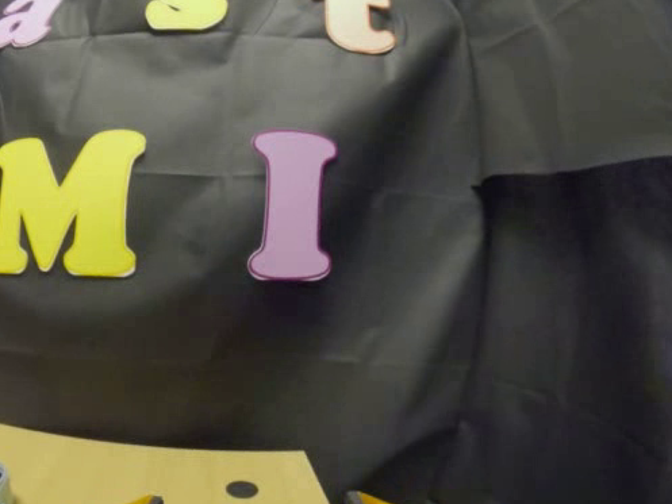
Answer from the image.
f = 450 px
**Question:** Say the depth of pixel x=295, y=476. Give it in inches. Return JSON.
**Answer:** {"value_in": 28.2}

**Question:** Which one is farther, camera-wise: pixel x=244, y=41 or pixel x=12, y=233? Return JSON.
**Answer:** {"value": "pixel x=244, y=41"}

**Question:** How far off is pixel x=395, y=226 from whoever took this picture? Give it in inches. Return JSON.
**Answer:** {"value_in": 37.6}

**Question:** Determine the distance from pixel x=244, y=41 to pixel x=523, y=108. Give it in inches. Return JSON.
**Answer:** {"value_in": 25.5}

**Question:** distance from camera to pixel x=523, y=108? Give it in inches. Return JSON.
**Answer:** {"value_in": 36.6}

